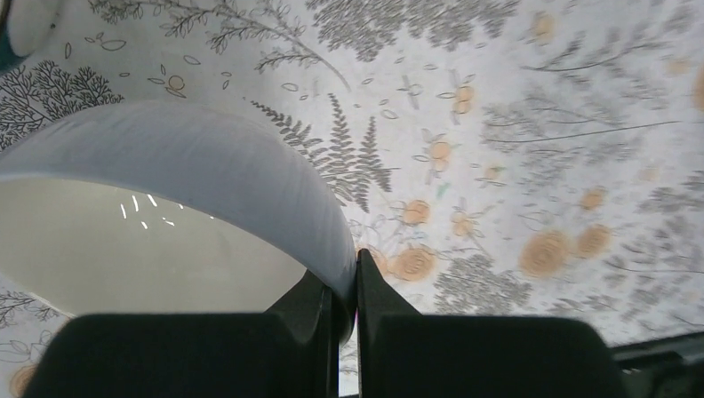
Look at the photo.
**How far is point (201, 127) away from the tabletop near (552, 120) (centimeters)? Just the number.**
23.2

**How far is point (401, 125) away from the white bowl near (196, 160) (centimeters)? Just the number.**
16.0

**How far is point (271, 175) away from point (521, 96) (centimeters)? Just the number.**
19.9

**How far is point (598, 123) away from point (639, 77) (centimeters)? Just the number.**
3.8

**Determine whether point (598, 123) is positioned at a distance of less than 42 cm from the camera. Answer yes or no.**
yes

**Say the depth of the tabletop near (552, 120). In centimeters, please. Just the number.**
25.2

